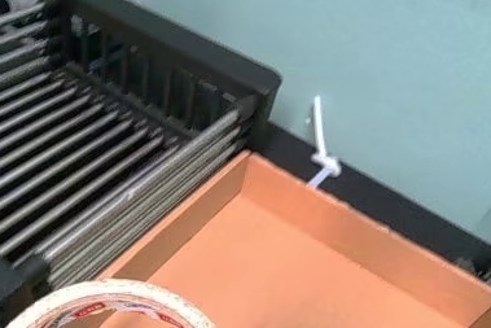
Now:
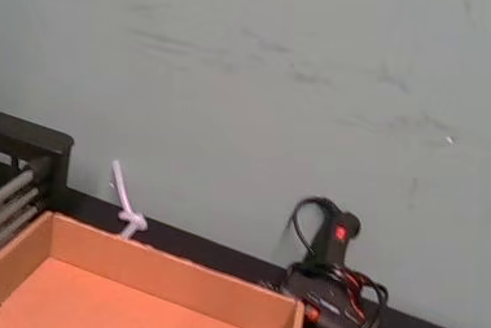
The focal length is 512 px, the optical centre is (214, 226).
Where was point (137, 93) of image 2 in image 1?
[356, 26]
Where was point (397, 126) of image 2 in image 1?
out of view
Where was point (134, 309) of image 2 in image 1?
[317, 264]
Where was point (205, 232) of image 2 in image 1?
[402, 188]
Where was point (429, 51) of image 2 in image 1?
out of view
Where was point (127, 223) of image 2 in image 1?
[320, 167]
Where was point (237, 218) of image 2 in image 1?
[443, 179]
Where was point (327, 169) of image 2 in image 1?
out of view
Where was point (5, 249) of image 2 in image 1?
[203, 188]
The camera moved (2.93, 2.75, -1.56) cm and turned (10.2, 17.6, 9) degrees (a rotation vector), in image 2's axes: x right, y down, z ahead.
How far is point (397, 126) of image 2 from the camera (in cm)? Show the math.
Same point in image 1: out of view, so can't triangulate
Depth ≈ 39.4 cm
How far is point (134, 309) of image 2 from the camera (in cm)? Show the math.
Same point in image 1: (317, 264)
Lens distortion: small
With the camera's turn undone = (317, 264) rotated by (-10.2, -17.6, -9) degrees = (171, 352)
Disparity in y = 352 - 309 = 43 px
Pixels from centre = 352 - 226 = 126 px
Depth = (focal length · move down - pixels from centre · move ahead) / disparity = (512 · 2.75 - 126 · (-1.56)) / 43 = (1408 - (-196.56)) / 43 = 1604.56 / 43 = 37.3 cm
